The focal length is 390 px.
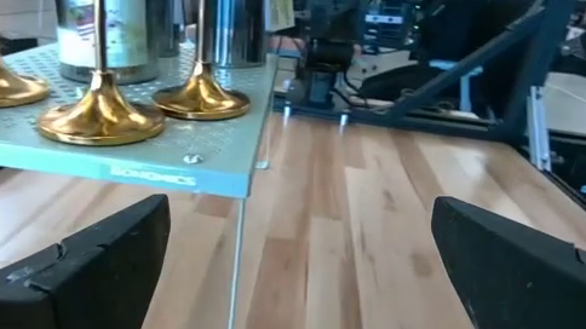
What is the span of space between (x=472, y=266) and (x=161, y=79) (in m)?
0.290

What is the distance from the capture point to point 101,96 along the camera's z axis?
201 millimetres

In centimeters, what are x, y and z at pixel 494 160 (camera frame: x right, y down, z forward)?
(33.9, -0.8, 68.2)

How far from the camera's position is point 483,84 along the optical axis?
828 mm

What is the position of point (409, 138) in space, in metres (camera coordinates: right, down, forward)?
(0.212, -0.048, 0.732)

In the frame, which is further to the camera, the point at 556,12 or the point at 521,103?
the point at 521,103

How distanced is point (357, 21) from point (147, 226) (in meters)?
0.508

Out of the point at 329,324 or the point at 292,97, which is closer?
the point at 329,324

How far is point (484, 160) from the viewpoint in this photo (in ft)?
2.220

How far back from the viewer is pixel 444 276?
383 millimetres

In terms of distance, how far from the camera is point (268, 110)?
0.291 meters

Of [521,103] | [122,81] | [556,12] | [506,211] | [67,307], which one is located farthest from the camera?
[521,103]

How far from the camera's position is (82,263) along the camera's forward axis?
64mm

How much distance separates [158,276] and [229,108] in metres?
0.169

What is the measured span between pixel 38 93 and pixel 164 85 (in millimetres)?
93

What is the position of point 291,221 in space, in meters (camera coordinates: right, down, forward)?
(-0.003, 0.063, 0.432)

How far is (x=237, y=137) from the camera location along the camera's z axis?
225 mm

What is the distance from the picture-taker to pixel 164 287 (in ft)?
1.042

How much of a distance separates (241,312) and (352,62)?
0.550m

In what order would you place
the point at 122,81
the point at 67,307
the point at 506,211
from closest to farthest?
the point at 67,307
the point at 122,81
the point at 506,211

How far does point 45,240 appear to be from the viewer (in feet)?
1.130

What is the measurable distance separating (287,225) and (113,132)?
258 mm

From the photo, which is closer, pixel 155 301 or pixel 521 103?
pixel 155 301
